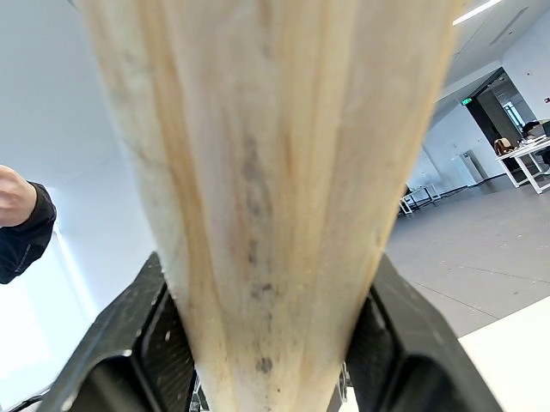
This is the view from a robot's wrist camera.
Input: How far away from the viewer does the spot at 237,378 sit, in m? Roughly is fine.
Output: Roughly 0.07 m.
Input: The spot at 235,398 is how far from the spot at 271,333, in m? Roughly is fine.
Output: Roughly 0.03 m in a straight line.
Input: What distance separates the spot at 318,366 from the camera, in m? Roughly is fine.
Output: 0.07 m from the camera.
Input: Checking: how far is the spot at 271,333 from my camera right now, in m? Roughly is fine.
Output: 0.06 m from the camera.
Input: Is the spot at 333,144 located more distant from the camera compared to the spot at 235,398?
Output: no
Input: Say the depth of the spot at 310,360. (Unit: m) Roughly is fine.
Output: Estimated at 0.07 m.
